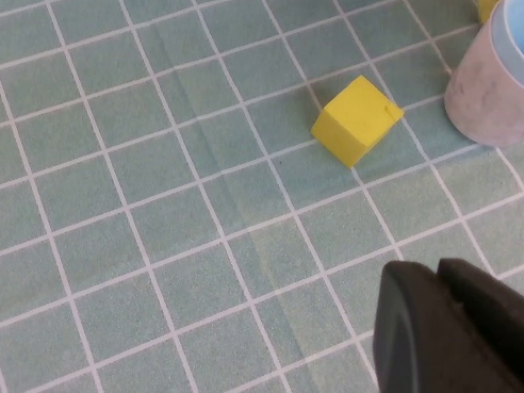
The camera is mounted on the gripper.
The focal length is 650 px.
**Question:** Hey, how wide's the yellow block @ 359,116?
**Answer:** Just about 2 inches.

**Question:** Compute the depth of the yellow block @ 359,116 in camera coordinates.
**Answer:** Looks like 15 inches.

